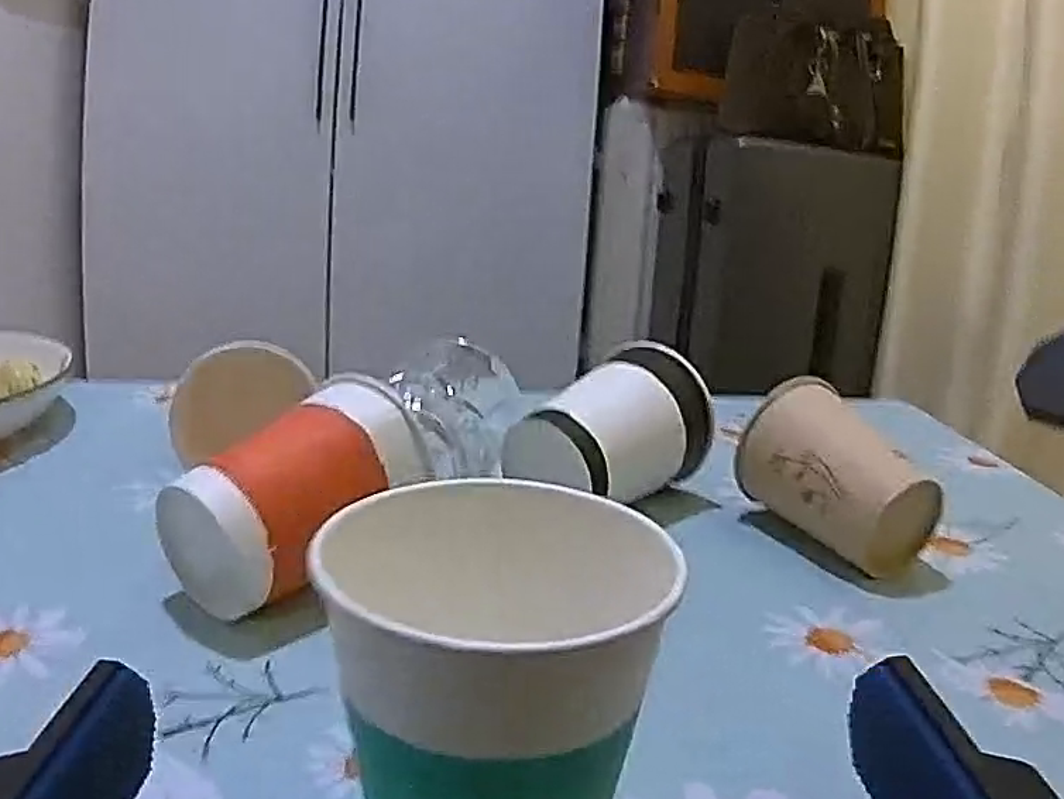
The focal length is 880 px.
1. If a detector's box for the orange-sleeved cup at (277, 506) landed squarely on the tan cup at (841, 479), is the box displaced to the left or right of where it belongs?
Right
2. Tapping the tan cup at (841, 479) on its left side as the camera sees it: will that move the tan cup at (841, 479) away from the orange-sleeved cup at (277, 506)?
Yes
